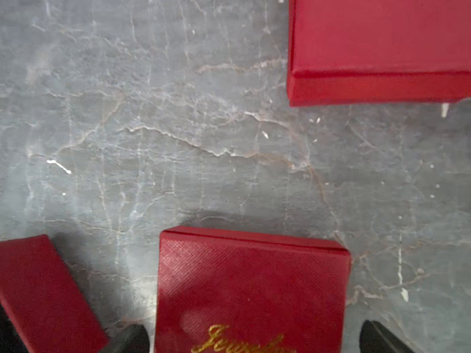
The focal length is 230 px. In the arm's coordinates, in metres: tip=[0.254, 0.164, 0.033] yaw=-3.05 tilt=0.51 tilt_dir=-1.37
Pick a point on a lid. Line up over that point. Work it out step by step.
Lid: pixel (252, 276)
Spot straight below the gripper: (256, 330)
Gap right in the picture ~ -0.002 m
Gap up in the picture ~ 0.021 m
Picture right, in the arm's axes = (cos(yaw), sin(yaw)) = (cos(-3.05), sin(-3.05)) = (-0.996, -0.091)
Picture up, in the arm's axes = (-sin(yaw), cos(yaw)) = (0.091, -0.996)
Move = gap right * picture right + gap up * picture up = -0.002 * (-0.996, -0.091) + 0.021 * (0.091, -0.996) = (0.004, -0.021) m
New position = tip + move = (0.254, 0.164) + (0.004, -0.021) = (0.258, 0.143) m
Distance to move = sqrt(0.004**2 + (-0.021)**2) = 0.021 m
Lined up before the move (within 0.02 m)? 0.021 >= 0.02, so no
